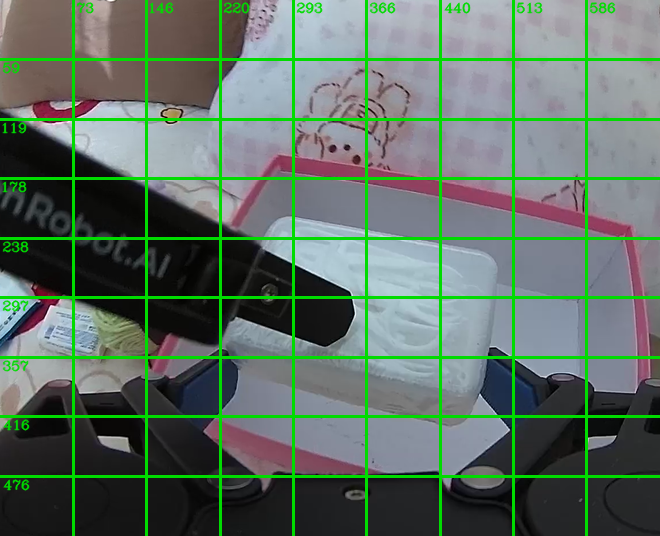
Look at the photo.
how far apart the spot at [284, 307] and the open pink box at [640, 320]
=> Approx. 24.1cm.
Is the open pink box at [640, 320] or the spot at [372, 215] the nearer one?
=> The open pink box at [640, 320].
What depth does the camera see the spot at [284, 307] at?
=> Approx. 9.3cm.
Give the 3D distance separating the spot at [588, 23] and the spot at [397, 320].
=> Approx. 31.7cm.
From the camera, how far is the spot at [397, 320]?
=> Approx. 11.8cm.
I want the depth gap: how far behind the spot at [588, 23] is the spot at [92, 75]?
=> Approx. 27.7cm.
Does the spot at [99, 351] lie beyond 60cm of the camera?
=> Nope.
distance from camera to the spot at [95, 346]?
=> Approx. 32.4cm.
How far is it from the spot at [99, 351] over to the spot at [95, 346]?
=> Approx. 0.7cm.
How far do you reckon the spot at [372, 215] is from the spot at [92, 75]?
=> Approx. 51.4cm.
